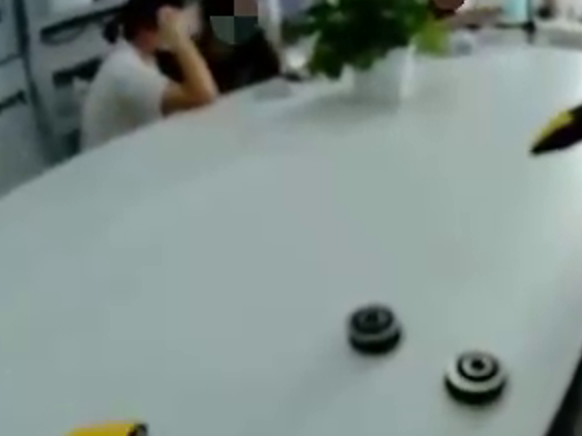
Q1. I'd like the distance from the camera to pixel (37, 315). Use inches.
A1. 17.7

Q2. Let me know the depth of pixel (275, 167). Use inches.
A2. 27.5

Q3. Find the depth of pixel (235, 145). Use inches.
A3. 33.4

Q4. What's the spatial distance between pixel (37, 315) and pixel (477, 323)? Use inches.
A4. 19.3

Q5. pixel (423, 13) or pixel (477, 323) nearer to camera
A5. pixel (477, 323)

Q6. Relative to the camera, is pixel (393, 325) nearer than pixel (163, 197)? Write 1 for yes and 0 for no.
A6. 1

